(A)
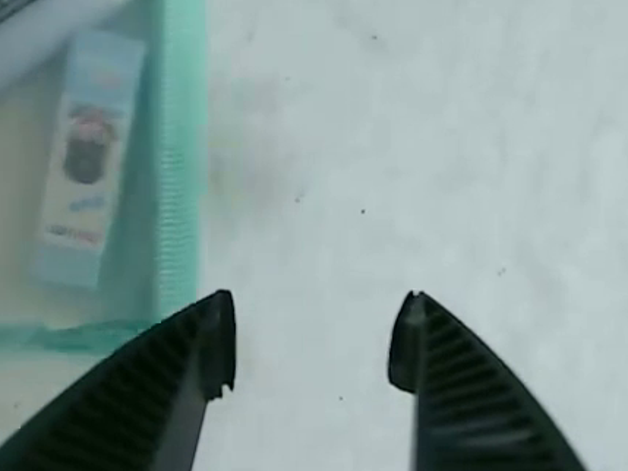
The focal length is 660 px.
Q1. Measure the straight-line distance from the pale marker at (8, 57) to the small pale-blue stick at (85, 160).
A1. 34 mm

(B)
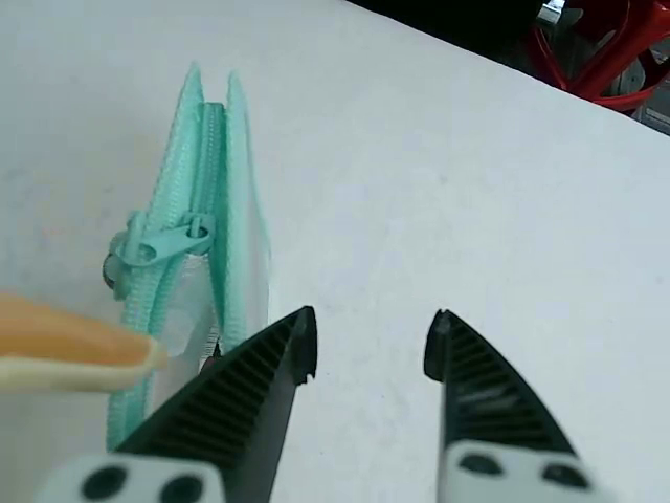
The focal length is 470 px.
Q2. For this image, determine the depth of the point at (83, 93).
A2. 332 mm

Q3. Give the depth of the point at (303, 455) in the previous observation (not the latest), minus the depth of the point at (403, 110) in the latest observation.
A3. -165 mm

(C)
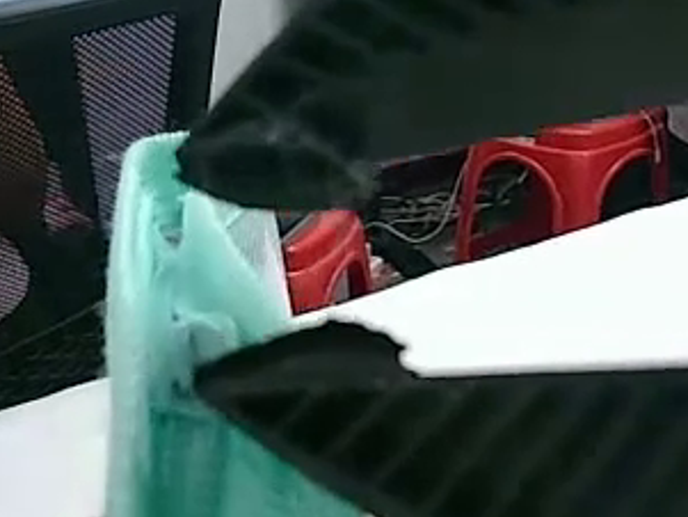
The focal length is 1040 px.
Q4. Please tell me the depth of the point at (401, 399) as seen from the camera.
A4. 76 mm

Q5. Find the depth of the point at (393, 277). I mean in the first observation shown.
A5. 200 mm

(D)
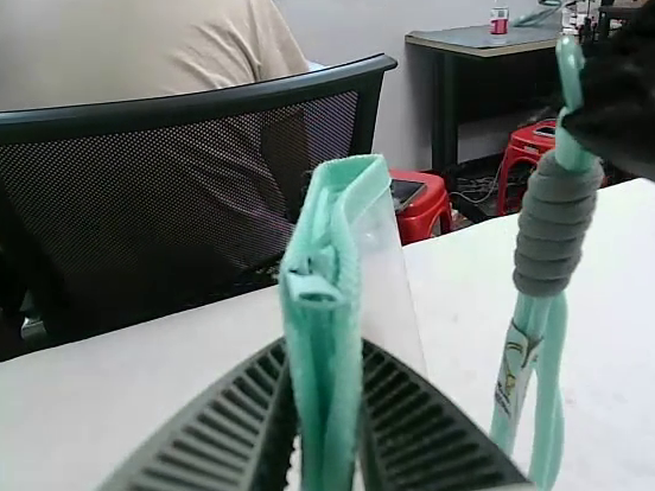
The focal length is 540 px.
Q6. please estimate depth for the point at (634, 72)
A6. 97 mm

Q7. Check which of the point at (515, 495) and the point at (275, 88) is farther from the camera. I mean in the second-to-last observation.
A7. the point at (275, 88)

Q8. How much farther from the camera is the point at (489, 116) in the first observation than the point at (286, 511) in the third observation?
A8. 111 mm

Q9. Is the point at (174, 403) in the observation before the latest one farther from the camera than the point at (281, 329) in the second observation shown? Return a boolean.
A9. false

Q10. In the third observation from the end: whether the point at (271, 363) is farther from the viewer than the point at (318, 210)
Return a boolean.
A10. false

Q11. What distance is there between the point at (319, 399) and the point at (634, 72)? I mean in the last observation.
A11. 85 mm

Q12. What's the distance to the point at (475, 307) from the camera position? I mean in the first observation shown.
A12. 205 mm

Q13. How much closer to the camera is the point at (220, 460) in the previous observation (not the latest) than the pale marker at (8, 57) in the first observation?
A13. 75 mm

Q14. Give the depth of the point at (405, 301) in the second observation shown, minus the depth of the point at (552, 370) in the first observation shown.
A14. 119 mm

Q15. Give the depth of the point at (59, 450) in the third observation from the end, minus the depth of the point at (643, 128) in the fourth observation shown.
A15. 187 mm

